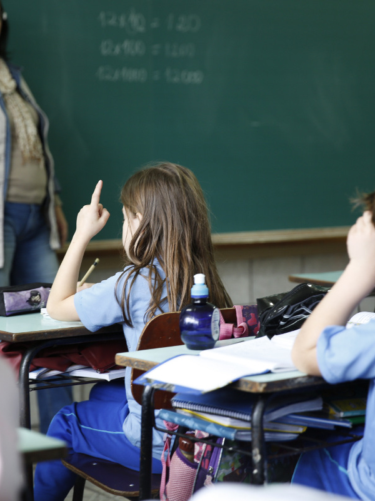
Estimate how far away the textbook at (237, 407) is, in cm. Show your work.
Edge pixels: (172, 400), (321, 409)
Physical span ≈ 35.9 cm
Span in pixels = √((321 - 172)² + (409 - 400)²) = 149 px
Focal length ≈ 1950 px
Distance = focal length · physical span / span in pixels = 1950 · 35.9 / 149 = 469.8 cm
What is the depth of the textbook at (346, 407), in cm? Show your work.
Edge pixels: (328, 409), (366, 406)
Physical span ≈ 9.2 cm
Span in pixels = √((366 - 328)² + (409 - 406)²) = 38 px
Distance = focal length · physical span / span in pixels = 1950 · 9.2 / 38 = 472.1 cm
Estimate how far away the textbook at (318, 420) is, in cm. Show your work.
Edge pixels: (280, 417), (352, 427)
Physical span ≈ 17.4 cm
Span in pixels = √((352 - 280)² + (427 - 417)²) = 73 px
Distance = focal length · physical span / span in pixels = 1950 · 17.4 / 73 = 464.8 cm
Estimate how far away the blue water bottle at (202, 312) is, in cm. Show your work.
Edge pixels: (199, 273), (199, 350)
Physical span ≈ 18.9 cm
Span in pixels = 350 - 273 = 77 px
Distance = focal length · physical span / span in pixels = 1950 · 18.9 / 77 = 478.6 cm
